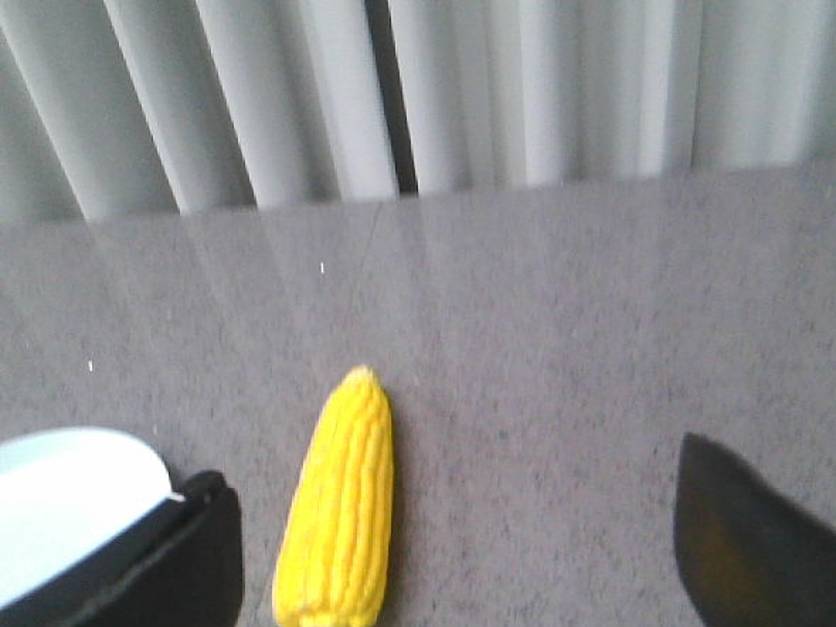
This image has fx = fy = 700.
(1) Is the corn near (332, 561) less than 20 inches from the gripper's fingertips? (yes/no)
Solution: Yes
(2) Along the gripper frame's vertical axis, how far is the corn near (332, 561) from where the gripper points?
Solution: Down: 5.5 inches
